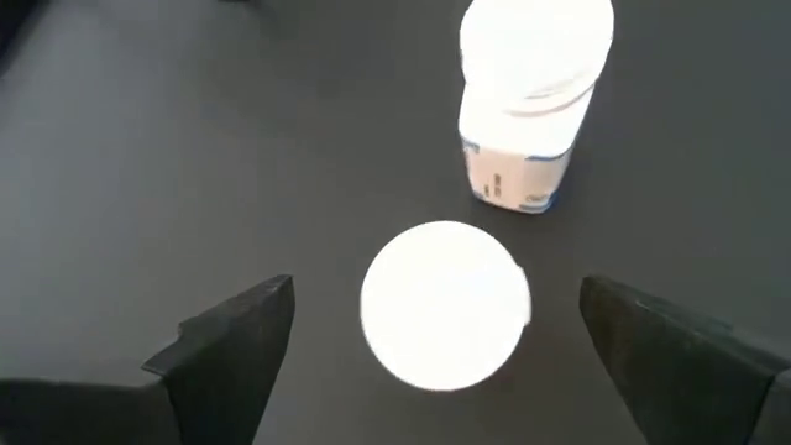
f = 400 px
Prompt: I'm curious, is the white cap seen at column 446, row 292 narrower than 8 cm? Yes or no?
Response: yes

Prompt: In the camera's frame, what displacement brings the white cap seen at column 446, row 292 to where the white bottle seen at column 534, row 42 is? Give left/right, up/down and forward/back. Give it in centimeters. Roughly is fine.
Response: 2 right / 6 up / 1 back

